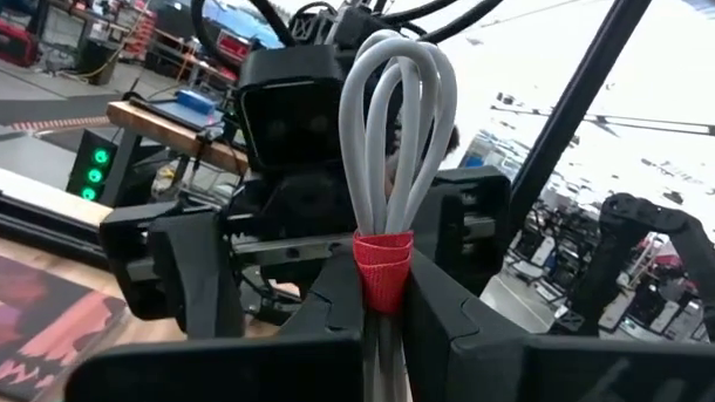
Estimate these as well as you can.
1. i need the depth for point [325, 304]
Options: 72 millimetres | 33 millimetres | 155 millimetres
72 millimetres
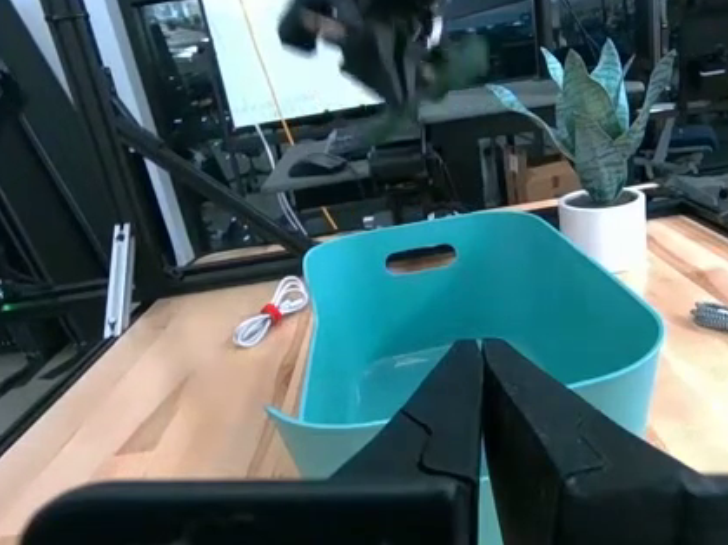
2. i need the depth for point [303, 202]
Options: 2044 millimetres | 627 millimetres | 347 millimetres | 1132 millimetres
1132 millimetres
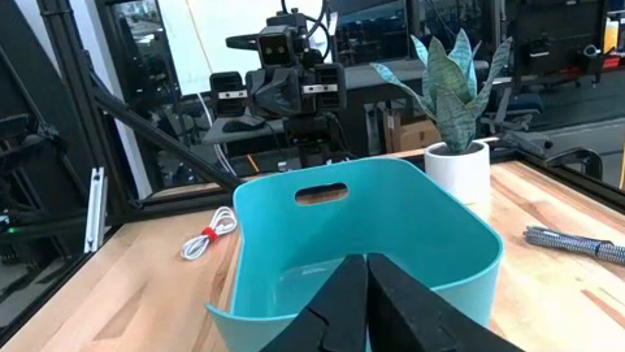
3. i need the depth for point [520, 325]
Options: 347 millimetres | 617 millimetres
347 millimetres
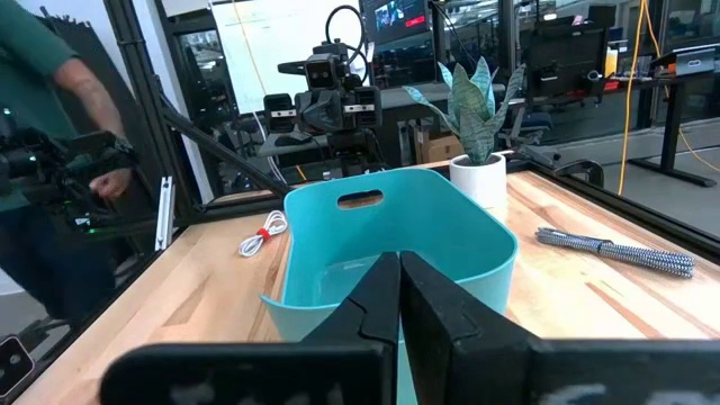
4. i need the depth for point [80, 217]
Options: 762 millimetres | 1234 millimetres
762 millimetres
